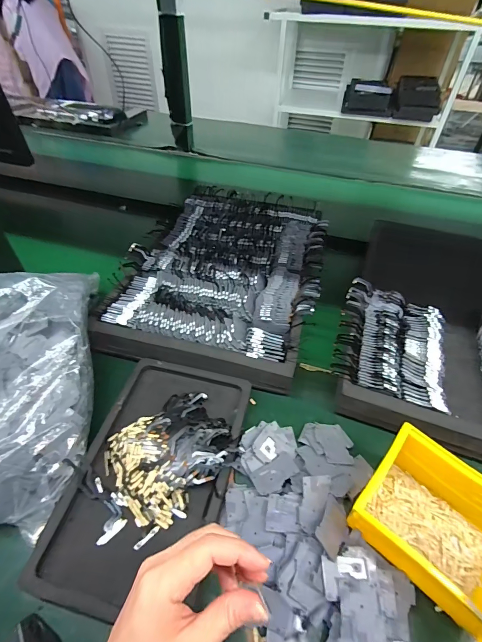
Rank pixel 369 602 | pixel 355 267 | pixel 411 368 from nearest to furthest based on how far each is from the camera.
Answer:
pixel 369 602 < pixel 411 368 < pixel 355 267

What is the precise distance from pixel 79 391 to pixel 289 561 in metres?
0.272

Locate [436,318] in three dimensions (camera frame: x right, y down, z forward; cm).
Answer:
(27.4, -0.4, 46.1)

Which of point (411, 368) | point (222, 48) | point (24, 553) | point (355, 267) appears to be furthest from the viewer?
point (222, 48)

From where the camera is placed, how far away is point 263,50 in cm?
190.9

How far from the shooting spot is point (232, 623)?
7.60 inches

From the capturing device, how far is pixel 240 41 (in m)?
1.841

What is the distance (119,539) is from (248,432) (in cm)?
16.2

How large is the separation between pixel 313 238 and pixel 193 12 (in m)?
1.763

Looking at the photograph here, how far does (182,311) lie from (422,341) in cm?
33.0

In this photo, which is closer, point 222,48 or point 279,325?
point 279,325

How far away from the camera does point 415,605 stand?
29.0 cm

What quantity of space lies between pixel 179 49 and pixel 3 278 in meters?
0.757

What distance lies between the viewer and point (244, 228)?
0.625m

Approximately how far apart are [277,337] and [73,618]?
1.137ft

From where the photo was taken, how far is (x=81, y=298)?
1.431 feet

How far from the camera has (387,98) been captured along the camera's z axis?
1.890 m

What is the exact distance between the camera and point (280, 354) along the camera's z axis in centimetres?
42.6

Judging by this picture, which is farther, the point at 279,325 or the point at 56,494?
the point at 279,325

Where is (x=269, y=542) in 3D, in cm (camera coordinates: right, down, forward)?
(2.7, 20.7, 30.7)

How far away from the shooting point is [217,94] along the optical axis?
6.600 feet

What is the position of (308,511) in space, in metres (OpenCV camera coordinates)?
(0.064, 0.182, 0.314)

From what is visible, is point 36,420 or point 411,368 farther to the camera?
point 411,368
